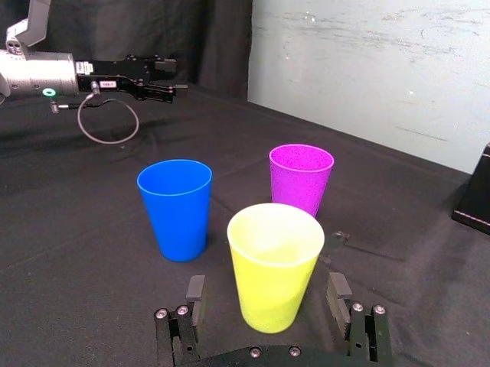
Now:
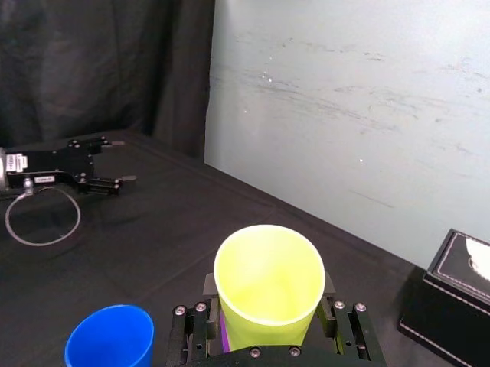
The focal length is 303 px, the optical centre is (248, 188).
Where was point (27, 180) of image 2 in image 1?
[94, 82]
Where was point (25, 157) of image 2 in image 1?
[91, 65]
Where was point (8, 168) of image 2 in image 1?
[77, 71]
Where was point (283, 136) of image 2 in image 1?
[327, 78]
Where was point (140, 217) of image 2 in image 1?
[190, 137]
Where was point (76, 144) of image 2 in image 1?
[134, 58]
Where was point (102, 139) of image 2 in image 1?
[156, 56]
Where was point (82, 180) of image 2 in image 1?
[140, 84]
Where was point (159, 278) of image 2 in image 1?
hidden
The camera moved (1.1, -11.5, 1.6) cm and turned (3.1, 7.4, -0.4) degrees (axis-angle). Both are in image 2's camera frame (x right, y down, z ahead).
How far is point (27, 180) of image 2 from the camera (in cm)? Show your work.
In image 1: (94, 82)
Lens distortion: small
Corrected for the turn = (94, 82) rotated by (-3.1, -7.4, 0.4) degrees = (45, 91)
Disparity in y = 91 - 180 = -89 px
Pixels from centre = 91 - 188 = -97 px
Depth = (focal length × move down - pixels from centre × move ahead) / disparity = (303 × (-11.5) - (-97) × 1.6) / (-89) = (-3484.5 - (-155.2)) / (-89) = -3329.3 / (-89) = 37.4 cm
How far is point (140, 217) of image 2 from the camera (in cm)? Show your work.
In image 1: (190, 137)
Lens distortion: small
Corrected for the turn = (190, 137) rotated by (-3.1, -7.4, 0.4) degrees = (149, 152)
Disparity in y = 152 - 217 = -65 px
Pixels from centre = 152 - 188 = -36 px
Depth = (focal length × move down - pixels from centre × move ahead) / disparity = (303 × (-11.5) - (-36) × 1.6) / (-65) = (-3484.5 - (-57.6)) / (-65) = -3426.9 / (-65) = 52.7 cm
